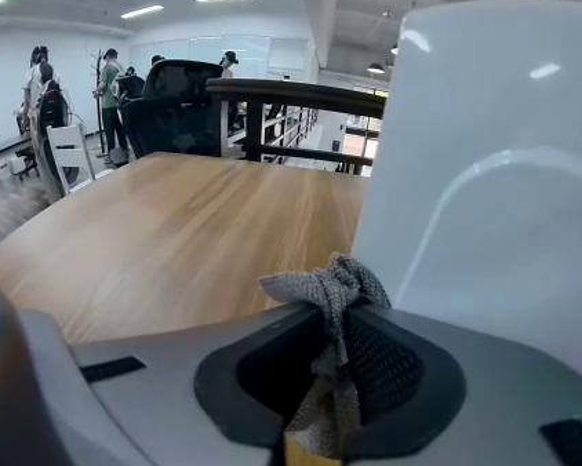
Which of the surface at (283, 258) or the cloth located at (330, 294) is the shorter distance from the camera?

The cloth located at (330, 294)

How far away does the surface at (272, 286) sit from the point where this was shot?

12.0 cm

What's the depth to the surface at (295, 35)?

339.3 cm

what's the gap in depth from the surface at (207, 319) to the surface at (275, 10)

273.1 cm

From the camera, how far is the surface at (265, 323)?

8.9 cm

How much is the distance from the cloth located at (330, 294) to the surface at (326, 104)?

70.4 cm

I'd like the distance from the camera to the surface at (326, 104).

62.3 cm

